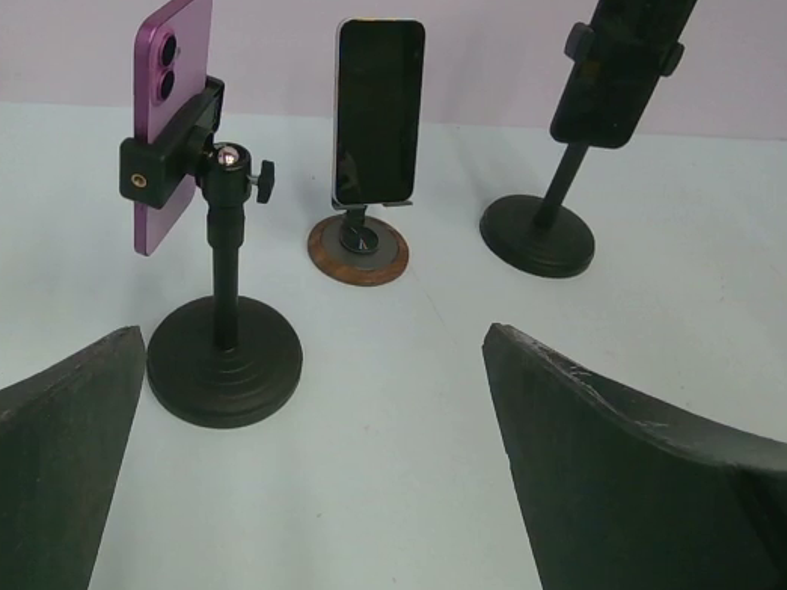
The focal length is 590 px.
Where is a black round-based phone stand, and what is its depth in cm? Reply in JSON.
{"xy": [558, 251], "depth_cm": 55.6}
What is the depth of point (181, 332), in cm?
42.5
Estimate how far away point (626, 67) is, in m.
0.451
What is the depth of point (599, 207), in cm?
64.3
